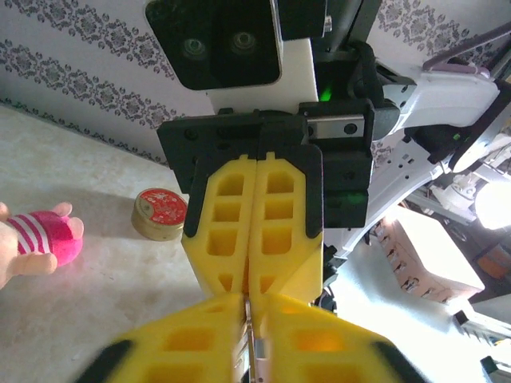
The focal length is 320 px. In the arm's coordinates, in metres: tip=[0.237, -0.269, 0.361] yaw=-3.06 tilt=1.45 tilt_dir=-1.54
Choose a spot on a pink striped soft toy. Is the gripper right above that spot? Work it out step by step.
Pink striped soft toy: pixel (48, 238)
Where the gripper would land: below the picture
Gap right in the picture: about -0.161 m
Gap up in the picture: about 0.236 m
Picture right, in the arm's axes = (cos(yaw), sin(yaw)) = (cos(-3.06), sin(-3.06)) = (-0.997, -0.082)
Picture up, in the arm's axes = (-sin(yaw), cos(yaw)) = (0.082, -0.997)
Move = gap right * picture right + gap up * picture up = -0.161 * (-0.997, -0.082) + 0.236 * (0.082, -0.997) = (0.180, -0.222) m
Goal = tip + move = (0.237, -0.269) + (0.180, -0.222) = (0.417, -0.491) m
Length of the move = sqrt(0.180^2 + (-0.222)^2) = 0.286 m
Lined up (within 0.02 m)? 0.286 >= 0.02, so no
